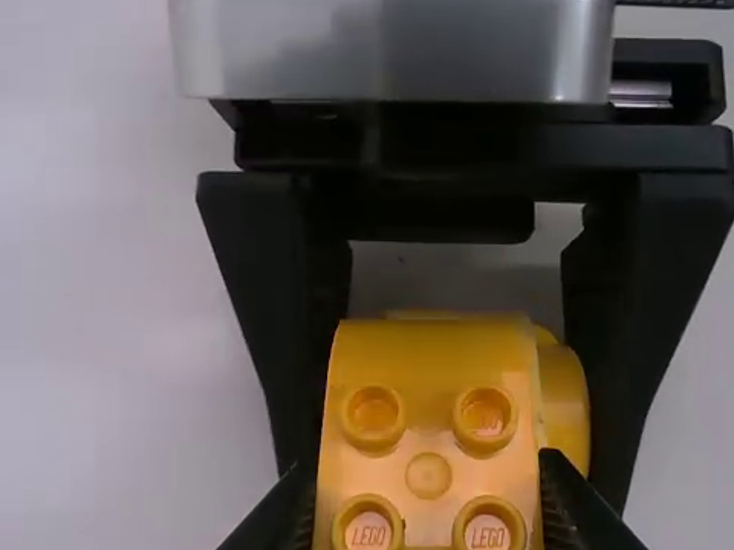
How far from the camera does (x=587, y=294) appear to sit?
0.128 metres

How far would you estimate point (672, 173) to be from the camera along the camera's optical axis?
100 mm

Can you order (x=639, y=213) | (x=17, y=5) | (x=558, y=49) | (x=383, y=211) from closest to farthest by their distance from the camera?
(x=558, y=49) → (x=639, y=213) → (x=383, y=211) → (x=17, y=5)

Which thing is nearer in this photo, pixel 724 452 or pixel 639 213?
pixel 639 213

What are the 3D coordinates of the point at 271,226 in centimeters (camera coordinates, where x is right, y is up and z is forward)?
(-1.7, 0.9, 10.9)

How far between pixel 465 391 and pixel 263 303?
0.044 meters

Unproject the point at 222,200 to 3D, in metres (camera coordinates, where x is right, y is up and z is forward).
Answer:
(-0.025, 0.013, 0.109)

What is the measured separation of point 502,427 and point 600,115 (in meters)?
0.061

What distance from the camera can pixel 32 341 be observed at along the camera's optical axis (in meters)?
0.175

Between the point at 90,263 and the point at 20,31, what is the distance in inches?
5.40

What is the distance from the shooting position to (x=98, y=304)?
181 millimetres

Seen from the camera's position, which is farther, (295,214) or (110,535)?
(110,535)

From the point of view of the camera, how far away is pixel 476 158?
0.103 m

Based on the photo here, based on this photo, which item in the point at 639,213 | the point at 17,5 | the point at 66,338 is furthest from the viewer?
the point at 17,5

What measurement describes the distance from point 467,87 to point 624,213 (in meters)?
0.056

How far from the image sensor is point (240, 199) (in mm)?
108

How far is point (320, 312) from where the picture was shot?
119 millimetres

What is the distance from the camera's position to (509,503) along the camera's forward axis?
8.1 cm

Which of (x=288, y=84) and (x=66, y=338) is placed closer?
(x=288, y=84)

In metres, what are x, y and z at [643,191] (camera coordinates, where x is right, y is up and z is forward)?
(0.048, 0.015, 0.100)

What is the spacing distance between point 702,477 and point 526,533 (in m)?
0.089

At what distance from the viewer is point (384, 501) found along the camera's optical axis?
0.082 metres

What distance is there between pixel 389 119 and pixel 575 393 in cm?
6.3
